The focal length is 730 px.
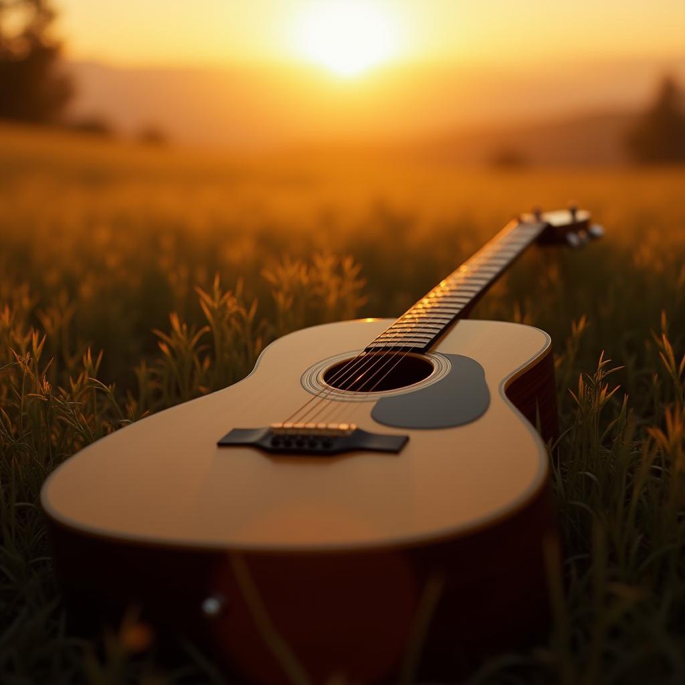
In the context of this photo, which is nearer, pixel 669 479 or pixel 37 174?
pixel 669 479

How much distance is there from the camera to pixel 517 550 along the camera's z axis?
3.11 ft

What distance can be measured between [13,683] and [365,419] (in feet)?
2.11

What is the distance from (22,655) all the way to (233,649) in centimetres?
38

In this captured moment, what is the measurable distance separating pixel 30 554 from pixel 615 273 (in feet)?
8.10

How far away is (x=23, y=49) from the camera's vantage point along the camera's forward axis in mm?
25938

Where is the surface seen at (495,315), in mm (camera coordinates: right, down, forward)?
(521, -92, 2490)

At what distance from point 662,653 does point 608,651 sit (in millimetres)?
142

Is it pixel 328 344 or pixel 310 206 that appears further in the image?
pixel 310 206

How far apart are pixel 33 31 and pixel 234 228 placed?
84.0ft

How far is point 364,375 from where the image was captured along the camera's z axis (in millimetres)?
1554

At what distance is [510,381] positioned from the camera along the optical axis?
1.39 meters

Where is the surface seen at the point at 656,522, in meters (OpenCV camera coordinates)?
(0.53, 0.30, 1.23)

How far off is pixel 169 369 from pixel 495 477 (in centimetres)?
121

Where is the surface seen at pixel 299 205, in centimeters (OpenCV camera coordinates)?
(-38, -121, 648)

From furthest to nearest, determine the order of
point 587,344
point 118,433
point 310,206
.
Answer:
point 310,206 → point 587,344 → point 118,433

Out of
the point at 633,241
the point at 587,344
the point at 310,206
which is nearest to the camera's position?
the point at 587,344

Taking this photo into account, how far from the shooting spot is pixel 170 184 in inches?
402

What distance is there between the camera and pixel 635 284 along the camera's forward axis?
2.88 meters

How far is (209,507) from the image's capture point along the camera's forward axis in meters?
1.00

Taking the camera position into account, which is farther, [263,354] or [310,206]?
[310,206]

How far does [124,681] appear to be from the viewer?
100 cm

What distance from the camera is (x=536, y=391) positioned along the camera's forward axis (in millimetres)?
1511
